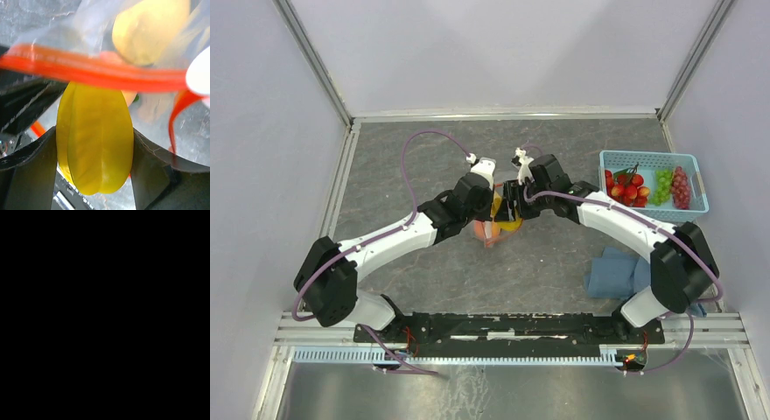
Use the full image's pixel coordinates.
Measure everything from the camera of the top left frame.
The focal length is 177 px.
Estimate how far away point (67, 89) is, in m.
0.12
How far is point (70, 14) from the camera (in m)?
0.29
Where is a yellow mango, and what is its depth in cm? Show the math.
Position in the image: (94, 131)
Endpoints: (94, 87), (94, 193)
Apparent span = 193 - 87 = 106 px
Actual span ≈ 7.3 cm
Depth = focal length * actual span / apparent span = 177 * 7.3 / 106 = 12.2 cm
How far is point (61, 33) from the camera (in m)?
0.30
